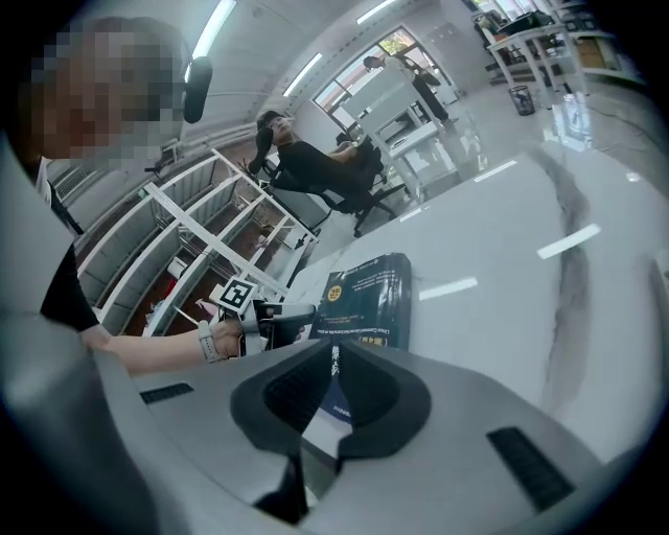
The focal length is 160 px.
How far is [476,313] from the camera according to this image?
5.94 inches

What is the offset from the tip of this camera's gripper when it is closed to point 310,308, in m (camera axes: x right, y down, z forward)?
(-0.035, 0.021, 0.178)

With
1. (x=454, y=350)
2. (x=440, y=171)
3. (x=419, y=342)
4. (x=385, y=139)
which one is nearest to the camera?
(x=454, y=350)

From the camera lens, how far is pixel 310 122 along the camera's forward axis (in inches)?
142.31

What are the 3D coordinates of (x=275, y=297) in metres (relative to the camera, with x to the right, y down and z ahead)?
(-0.598, 0.296, 1.557)

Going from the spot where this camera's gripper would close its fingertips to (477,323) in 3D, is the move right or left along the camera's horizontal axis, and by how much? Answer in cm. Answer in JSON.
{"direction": "right", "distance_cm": 17.8}

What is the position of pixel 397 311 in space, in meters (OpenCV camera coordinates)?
(0.086, 0.058, 0.199)

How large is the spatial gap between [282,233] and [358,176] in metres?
1.966

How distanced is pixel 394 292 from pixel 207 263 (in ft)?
6.613

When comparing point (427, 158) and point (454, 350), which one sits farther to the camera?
point (427, 158)

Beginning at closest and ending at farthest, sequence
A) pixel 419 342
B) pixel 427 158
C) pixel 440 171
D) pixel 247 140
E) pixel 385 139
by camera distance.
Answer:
pixel 419 342 < pixel 440 171 < pixel 427 158 < pixel 247 140 < pixel 385 139

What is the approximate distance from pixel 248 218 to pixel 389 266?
252.8 cm

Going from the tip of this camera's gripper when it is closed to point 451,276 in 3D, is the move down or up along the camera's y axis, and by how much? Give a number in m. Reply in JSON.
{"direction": "up", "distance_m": 0.041}

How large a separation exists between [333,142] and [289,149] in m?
4.465

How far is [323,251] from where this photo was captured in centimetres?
190.9

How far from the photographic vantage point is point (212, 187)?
186.5 centimetres

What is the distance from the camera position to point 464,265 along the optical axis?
195 millimetres

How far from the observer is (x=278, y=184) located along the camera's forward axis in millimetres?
990

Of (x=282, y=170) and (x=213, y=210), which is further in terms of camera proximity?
(x=213, y=210)

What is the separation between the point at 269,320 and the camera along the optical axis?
26.7 centimetres

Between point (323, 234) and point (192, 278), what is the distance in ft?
5.751

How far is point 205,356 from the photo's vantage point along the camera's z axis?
0.719ft

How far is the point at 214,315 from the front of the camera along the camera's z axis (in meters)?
1.145

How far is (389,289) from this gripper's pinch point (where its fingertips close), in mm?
151

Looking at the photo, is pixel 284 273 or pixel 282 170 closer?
pixel 282 170

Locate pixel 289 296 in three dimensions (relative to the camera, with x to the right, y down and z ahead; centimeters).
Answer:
(-18.4, 11.5, 63.5)

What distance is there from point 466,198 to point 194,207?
1.954 metres
